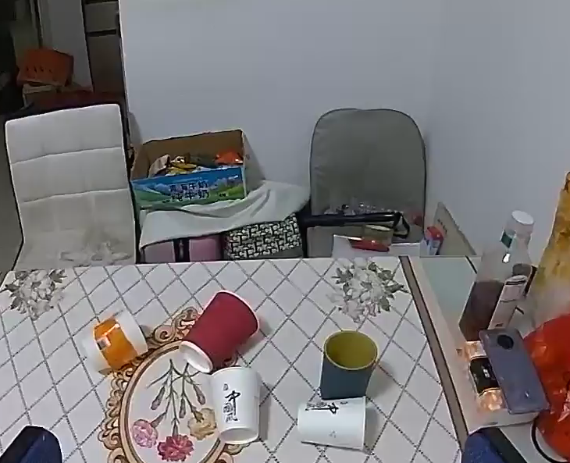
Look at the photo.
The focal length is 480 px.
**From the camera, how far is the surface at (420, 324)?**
0.792 metres

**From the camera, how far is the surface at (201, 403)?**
0.640 metres

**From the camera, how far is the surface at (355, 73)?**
1.455 metres

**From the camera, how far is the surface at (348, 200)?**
1.577 metres

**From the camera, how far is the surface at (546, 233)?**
0.872 metres

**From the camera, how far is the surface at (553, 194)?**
0.844 metres

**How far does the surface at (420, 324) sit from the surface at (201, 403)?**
0.393 metres

